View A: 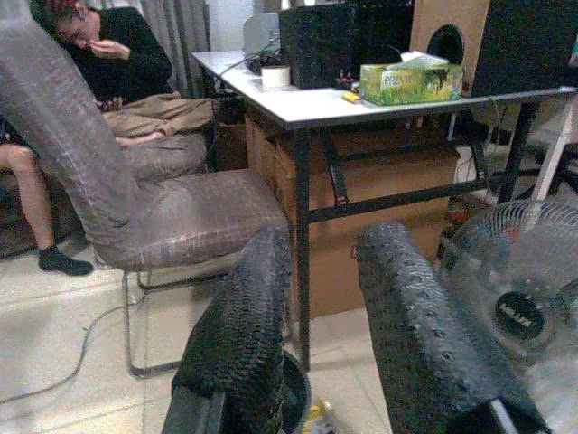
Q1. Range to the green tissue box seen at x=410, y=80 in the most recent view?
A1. 28.3 inches

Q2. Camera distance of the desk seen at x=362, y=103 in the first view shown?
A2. 29.8 inches

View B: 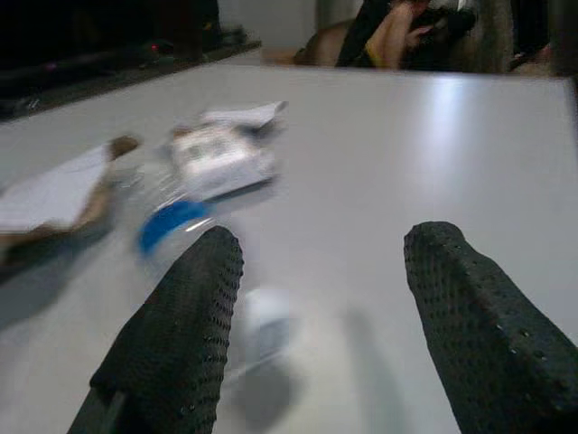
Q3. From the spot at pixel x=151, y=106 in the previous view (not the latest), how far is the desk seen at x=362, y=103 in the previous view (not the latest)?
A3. 43.5 inches

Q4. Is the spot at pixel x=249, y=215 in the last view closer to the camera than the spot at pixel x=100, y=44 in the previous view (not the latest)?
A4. yes

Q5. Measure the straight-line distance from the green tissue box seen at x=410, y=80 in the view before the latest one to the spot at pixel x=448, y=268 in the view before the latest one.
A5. 18.4 inches

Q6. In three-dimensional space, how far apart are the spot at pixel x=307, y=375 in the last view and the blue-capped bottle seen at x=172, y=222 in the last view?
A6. 4.1 inches

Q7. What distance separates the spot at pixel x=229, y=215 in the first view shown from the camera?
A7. 35.7 inches

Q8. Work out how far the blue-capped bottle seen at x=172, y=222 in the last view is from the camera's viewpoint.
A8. 7.9 inches

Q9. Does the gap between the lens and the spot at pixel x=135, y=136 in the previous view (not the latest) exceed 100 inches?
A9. no

